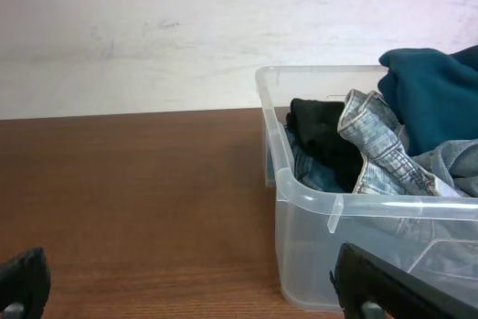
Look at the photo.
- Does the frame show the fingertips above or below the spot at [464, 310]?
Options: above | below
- above
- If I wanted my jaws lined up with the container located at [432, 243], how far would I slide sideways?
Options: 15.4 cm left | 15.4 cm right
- 15.4 cm right
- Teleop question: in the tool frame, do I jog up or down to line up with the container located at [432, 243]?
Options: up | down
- down
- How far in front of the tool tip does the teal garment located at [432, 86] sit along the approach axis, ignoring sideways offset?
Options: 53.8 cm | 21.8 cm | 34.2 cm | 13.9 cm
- 21.8 cm
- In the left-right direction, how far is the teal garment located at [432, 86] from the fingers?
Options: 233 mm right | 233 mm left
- 233 mm right
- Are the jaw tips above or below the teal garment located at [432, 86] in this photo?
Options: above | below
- below
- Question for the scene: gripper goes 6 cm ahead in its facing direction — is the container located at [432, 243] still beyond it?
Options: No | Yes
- Yes
